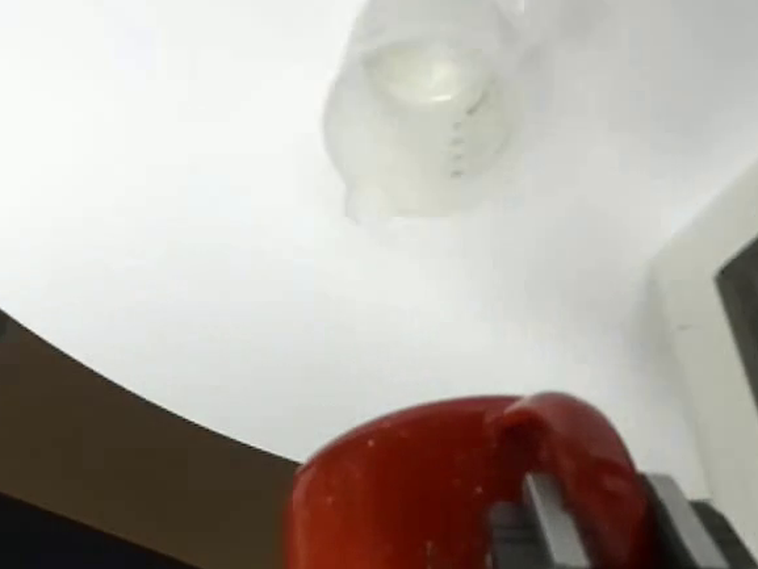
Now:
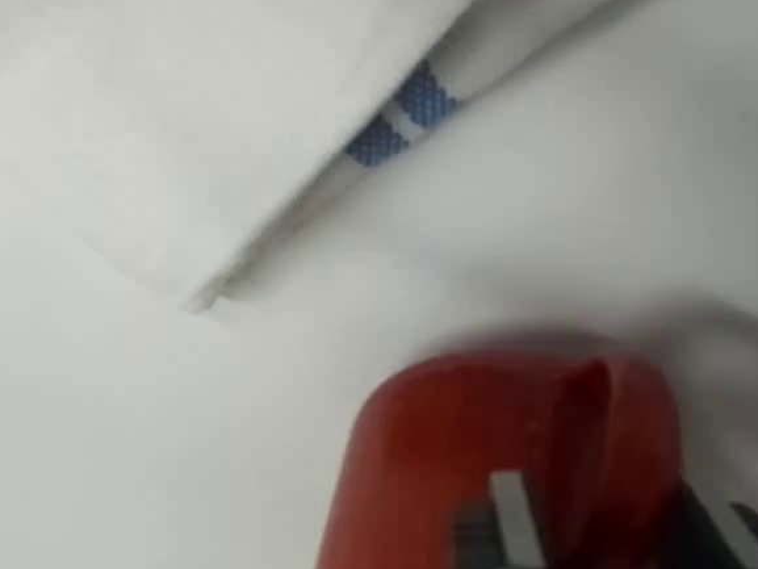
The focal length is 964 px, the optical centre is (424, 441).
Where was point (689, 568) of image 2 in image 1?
on the gripper
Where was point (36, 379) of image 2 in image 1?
out of view
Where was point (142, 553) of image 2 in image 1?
out of view
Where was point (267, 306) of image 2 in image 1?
out of view
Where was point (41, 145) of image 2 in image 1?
out of view
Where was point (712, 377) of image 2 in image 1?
out of view
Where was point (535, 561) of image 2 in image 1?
on the gripper
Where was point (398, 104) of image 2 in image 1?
out of view
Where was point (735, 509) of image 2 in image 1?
on the gripper
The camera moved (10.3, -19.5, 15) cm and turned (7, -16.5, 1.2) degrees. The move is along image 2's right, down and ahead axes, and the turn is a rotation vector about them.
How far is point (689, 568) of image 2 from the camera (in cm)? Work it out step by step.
Match in image 1: it moves with the camera, so can't triangulate
Estimated depth ≈ 16.3 cm
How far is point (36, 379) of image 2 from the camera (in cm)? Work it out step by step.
Match in image 1: out of view, so can't triangulate
Estimated depth ≈ 27.4 cm
